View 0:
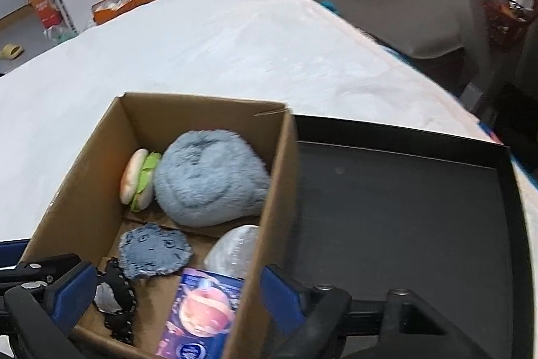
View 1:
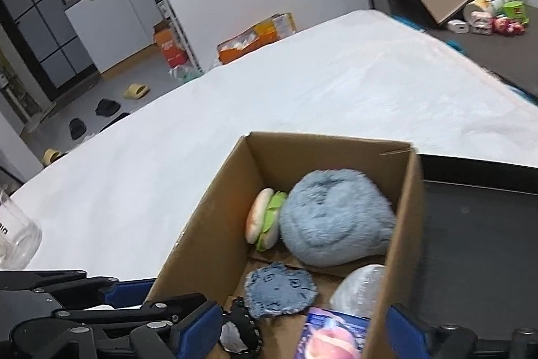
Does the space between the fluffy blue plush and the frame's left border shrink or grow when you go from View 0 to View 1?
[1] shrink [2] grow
2
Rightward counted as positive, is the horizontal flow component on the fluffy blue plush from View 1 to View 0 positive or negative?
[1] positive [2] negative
2
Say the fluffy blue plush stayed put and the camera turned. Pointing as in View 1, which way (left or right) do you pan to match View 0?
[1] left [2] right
2
